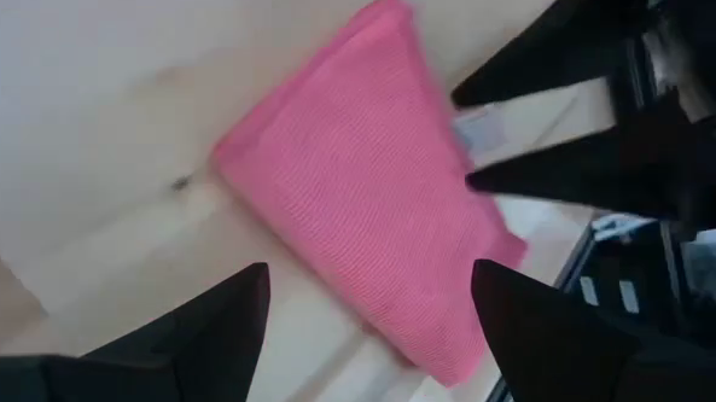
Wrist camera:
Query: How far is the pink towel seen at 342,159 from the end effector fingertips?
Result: Something like 5.5 cm.
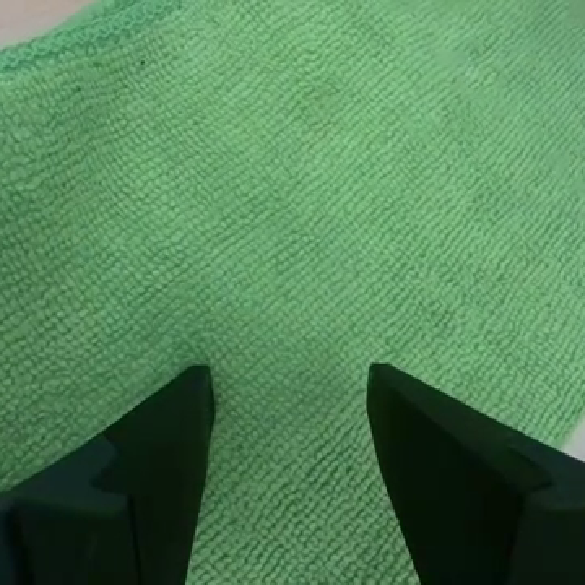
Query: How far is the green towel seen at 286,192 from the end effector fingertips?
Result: Something like 4.5 cm.
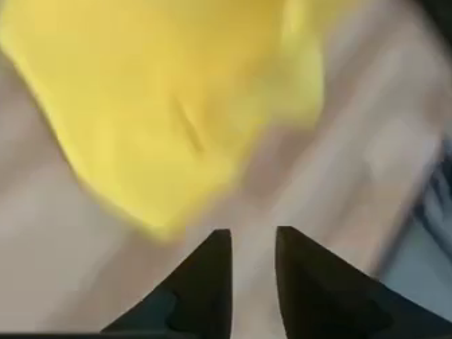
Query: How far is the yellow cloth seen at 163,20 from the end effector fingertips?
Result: Something like 33.4 cm.
